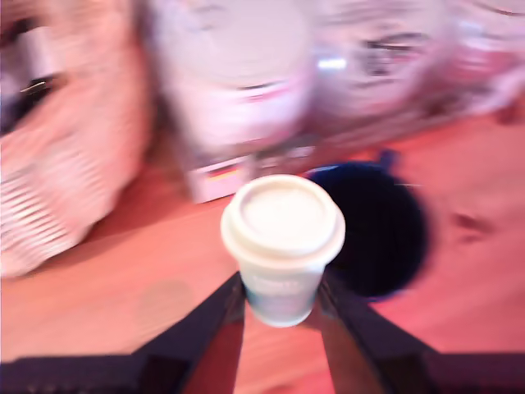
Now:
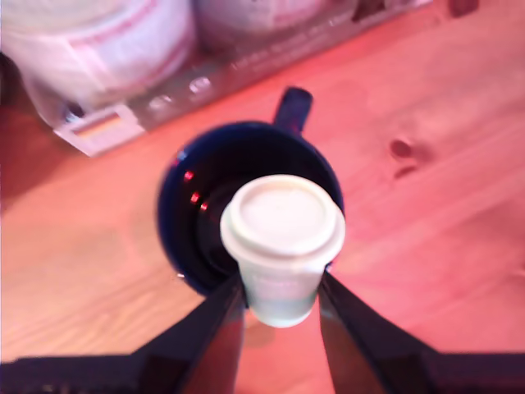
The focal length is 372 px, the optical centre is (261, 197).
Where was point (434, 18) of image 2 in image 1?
[485, 125]
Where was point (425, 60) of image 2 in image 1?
[480, 154]
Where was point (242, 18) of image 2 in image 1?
[343, 105]
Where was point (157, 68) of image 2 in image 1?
[281, 132]
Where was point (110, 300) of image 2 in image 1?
hidden
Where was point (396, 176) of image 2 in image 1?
[460, 243]
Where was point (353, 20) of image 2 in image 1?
[423, 118]
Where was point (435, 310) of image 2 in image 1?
hidden
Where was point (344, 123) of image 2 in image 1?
hidden
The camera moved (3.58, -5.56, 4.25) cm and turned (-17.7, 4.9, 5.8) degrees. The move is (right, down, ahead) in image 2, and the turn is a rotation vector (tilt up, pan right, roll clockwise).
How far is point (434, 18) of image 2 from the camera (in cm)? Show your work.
Same point in image 1: (485, 125)
Lens distortion: small
Corrected for the turn = (485, 125) rotated by (17.7, -4.9, -5.8) degrees = (453, -23)
Shift in y = -23 - 18 = -41 px
Pixels from centre = -23 - 197 = -220 px
Depth = (focal length · move down - pixels from centre · move ahead) / shift = (372 · (-5.56) - (-220) · 4.25) / (-41) = (-2068.32 - (-935)) / (-41) = -1133.32 / (-41) = 27.6 cm
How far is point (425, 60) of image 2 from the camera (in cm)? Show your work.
Same point in image 1: (480, 154)
Lens distortion: small
Corrected for the turn = (480, 154) rotated by (17.7, -4.9, -5.8) degrees = (446, 12)
Shift in y = 12 - 60 = -48 px
Pixels from centre = 12 - 197 = -185 px
Depth = (focal length · move down - pixels from centre · move ahead) / shift = (372 · (-5.56) - (-185) · 4.25) / (-48) = (-2068.32 - (-786.25)) / (-48) = -1282.07 / (-48) = 26.7 cm
